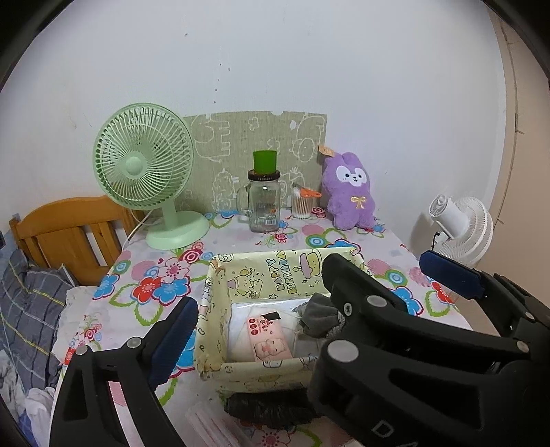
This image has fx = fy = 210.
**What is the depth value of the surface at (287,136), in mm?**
approx. 523mm

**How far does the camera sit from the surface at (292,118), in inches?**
approx. 19.5in

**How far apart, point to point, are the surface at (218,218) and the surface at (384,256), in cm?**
approx. 43.5cm

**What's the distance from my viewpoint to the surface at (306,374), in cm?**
approx. 16.0cm

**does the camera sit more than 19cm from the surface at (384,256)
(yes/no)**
yes

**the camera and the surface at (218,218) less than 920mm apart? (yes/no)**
yes

